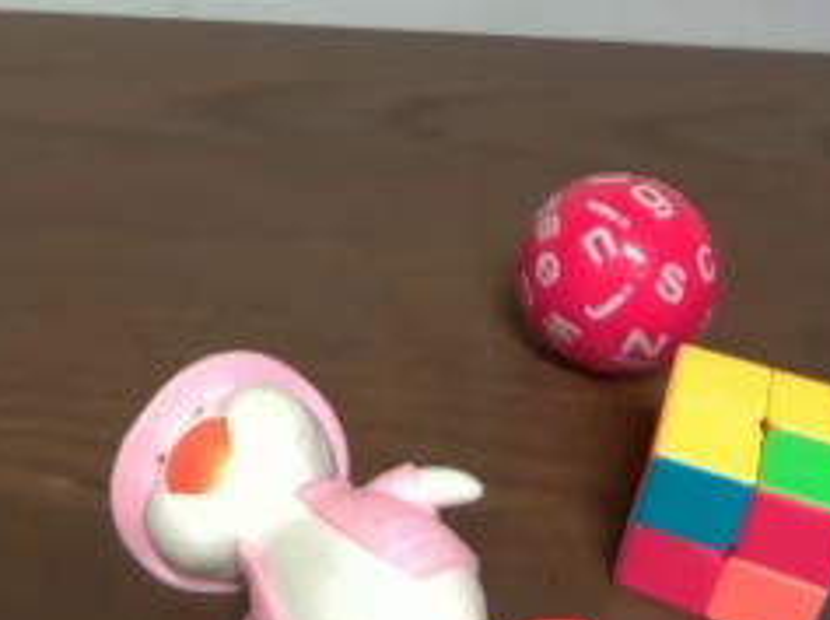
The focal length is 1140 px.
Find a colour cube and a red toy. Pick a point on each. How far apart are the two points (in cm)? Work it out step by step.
Colour cube: at (740, 537), depth ≈ 27.8 cm
Red toy: at (618, 264), depth ≈ 34.5 cm
Gap in the image plane ≈ 6.5 cm
Depth gap = 34.5 − 27.8 = 6.7 cm
Distance = √(gap in the image plane² + depth gap²) = √(6.5² + 6.7²) = 9.3 cm
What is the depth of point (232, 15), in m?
0.608
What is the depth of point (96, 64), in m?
0.561
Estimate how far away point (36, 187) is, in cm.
46.4
